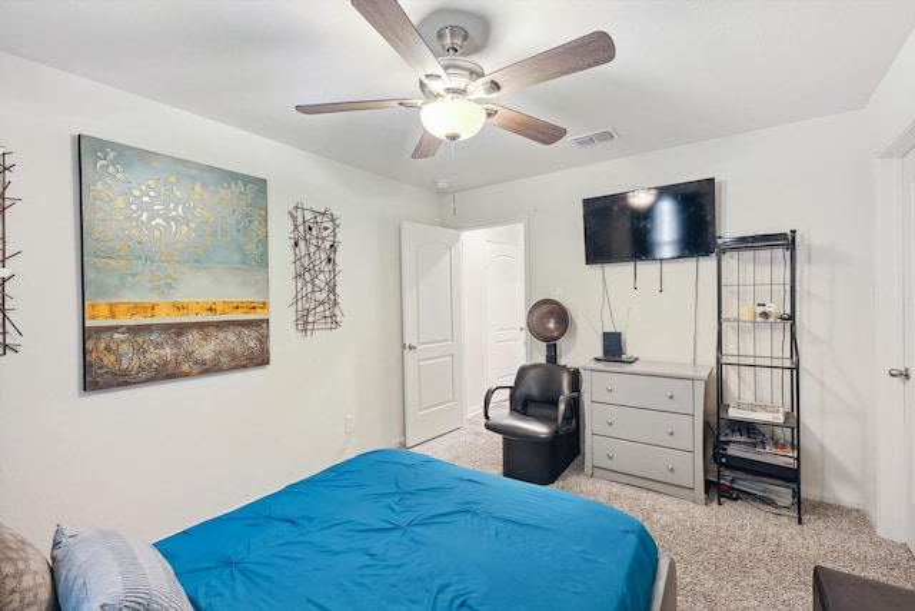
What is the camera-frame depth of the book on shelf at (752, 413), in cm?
265.8
